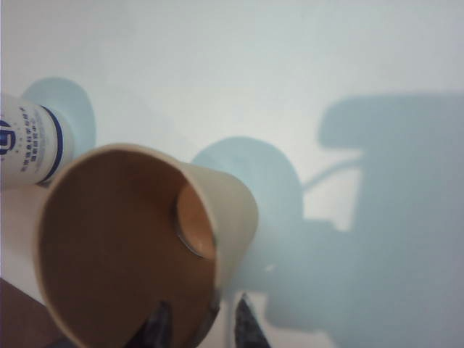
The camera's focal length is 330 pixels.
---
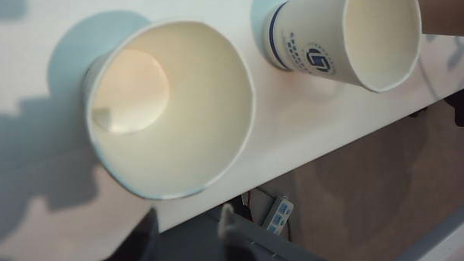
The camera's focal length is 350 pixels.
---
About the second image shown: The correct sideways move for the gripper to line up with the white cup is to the right.
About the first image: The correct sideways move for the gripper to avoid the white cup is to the right.
